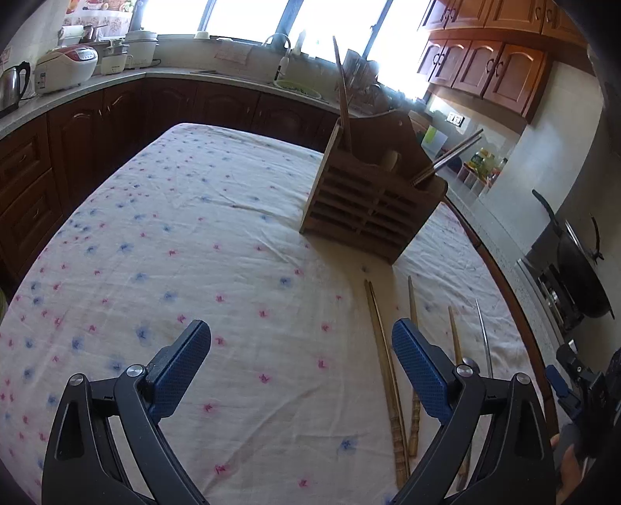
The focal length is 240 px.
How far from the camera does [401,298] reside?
0.278m

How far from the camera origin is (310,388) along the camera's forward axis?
6.59 inches

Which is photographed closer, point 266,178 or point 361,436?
point 361,436

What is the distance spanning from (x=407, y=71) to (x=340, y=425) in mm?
2198

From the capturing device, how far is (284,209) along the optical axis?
0.326 metres

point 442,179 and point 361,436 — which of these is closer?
point 361,436

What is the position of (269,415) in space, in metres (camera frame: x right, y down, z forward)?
(-0.021, 0.114, 0.142)

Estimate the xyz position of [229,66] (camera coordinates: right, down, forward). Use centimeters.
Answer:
(-49.5, -134.7, 127.1)

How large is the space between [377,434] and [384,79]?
216.5 cm

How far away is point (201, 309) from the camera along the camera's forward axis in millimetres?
184

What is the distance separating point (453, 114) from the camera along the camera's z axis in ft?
4.196

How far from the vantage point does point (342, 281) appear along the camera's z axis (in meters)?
0.265

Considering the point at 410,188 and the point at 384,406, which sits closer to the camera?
the point at 384,406

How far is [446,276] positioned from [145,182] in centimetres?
49.2

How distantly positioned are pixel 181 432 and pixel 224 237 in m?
0.196

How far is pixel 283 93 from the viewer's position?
1.040 meters

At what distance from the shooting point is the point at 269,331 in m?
0.192
